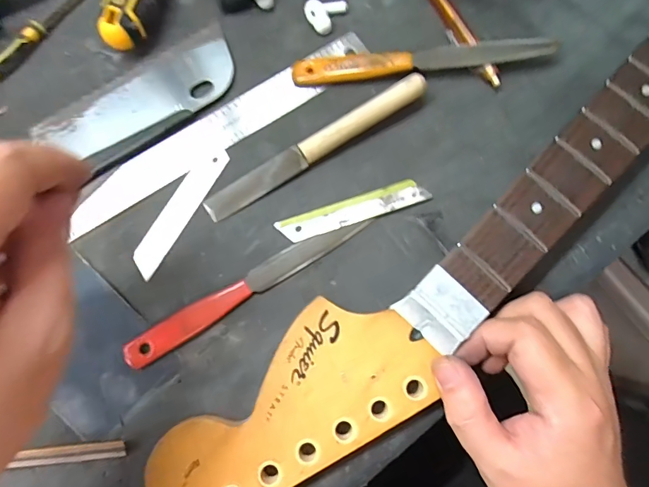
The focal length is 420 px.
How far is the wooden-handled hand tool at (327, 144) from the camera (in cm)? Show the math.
Edge pixels: (208, 214), (424, 79)
Real span across the view ~ 17.4 cm
Span in the image = sqrt((424 - 208)**2 + (214 - 79)**2) = 255 px
Depth = focal length * real span / span in the image = 420 * 17.4 / 255 = 28.7 cm
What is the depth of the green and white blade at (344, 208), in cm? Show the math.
Edge pixels: (282, 234), (422, 188)
Real span across the view ~ 10.0 cm
Span in the image = sqrt((422 - 282)**2 + (234 - 188)**2) = 147 px
Depth = focal length * real span / span in the image = 420 * 10.0 / 147 = 28.6 cm
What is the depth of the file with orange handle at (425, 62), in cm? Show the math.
Edge pixels: (292, 74), (558, 44)
Real span across the view ~ 19.4 cm
Span in the image = sqrt((558 - 292)**2 + (74 - 44)**2) = 268 px
Depth = focal length * real span / span in the image = 420 * 19.4 / 268 = 30.4 cm
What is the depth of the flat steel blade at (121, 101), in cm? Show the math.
Edge pixels: (43, 141), (224, 38)
Real span across the view ~ 14.8 cm
Span in the image = sqrt((224 - 43)**2 + (141 - 38)**2) = 208 px
Depth = focal length * real span / span in the image = 420 * 14.8 / 208 = 29.9 cm
